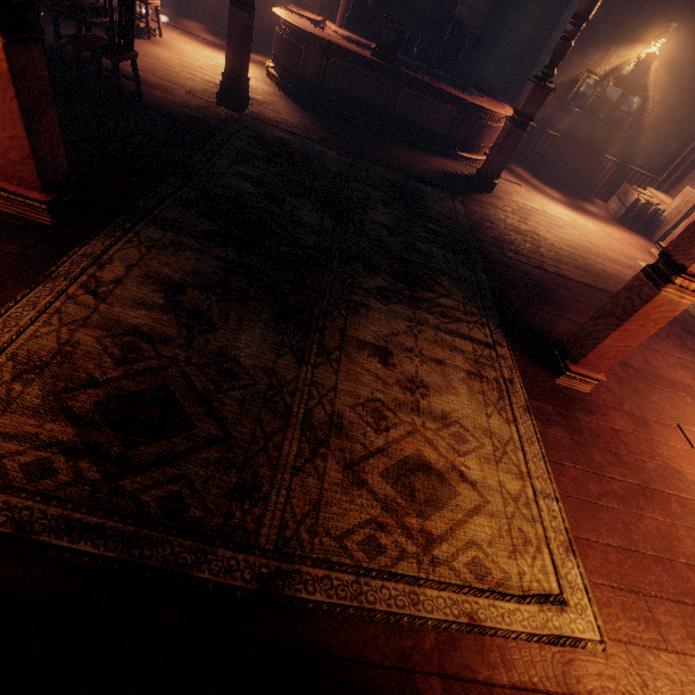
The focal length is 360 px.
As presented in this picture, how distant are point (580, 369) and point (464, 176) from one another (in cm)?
483

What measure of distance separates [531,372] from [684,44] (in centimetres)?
857

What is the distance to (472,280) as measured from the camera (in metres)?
3.93

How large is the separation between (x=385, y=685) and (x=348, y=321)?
2.07m

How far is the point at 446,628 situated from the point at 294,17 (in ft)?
29.5

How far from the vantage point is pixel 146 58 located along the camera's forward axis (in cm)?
554

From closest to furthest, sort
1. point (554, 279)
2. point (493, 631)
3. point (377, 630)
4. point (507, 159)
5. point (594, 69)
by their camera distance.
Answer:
point (377, 630) < point (493, 631) < point (554, 279) < point (507, 159) < point (594, 69)

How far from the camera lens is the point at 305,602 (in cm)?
156

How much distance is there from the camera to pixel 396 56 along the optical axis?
20.8ft

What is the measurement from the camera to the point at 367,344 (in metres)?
2.74

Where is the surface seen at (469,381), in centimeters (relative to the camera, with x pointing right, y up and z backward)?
(94, -26, -282)

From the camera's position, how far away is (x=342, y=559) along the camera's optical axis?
1.71m

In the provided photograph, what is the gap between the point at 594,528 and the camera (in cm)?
230

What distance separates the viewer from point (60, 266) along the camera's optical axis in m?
2.33

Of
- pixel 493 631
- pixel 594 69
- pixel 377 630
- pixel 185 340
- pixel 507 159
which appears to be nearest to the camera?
pixel 377 630

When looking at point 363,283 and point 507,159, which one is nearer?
point 363,283

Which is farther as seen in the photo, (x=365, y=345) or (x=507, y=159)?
(x=507, y=159)

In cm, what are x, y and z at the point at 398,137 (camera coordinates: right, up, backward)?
(100, 409, -703)

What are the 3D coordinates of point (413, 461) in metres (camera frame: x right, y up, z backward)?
(0.40, -0.68, -2.19)

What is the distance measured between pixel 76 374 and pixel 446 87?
7.73 m

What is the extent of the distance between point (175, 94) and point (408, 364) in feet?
16.6

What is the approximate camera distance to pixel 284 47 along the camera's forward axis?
21.3ft

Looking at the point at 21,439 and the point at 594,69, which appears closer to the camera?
the point at 21,439
